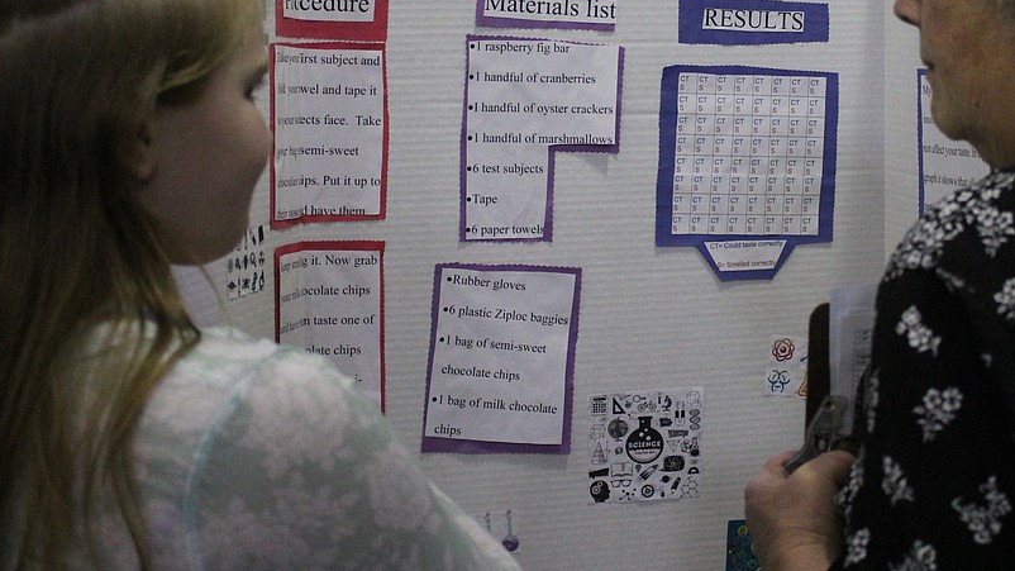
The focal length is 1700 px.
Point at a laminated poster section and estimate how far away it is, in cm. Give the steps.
Location: (501, 358)
Edges: (487, 451), (515, 266)
Apparent size = √((515 − 487)² + (451 − 266)²) = 187 px
Real size ≈ 20.0 cm
Depth = focal length × real size / apparent size = 1700 × 20.0 / 187 = 181.8 cm
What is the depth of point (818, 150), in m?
1.888
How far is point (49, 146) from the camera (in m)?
1.131
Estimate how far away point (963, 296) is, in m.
1.155
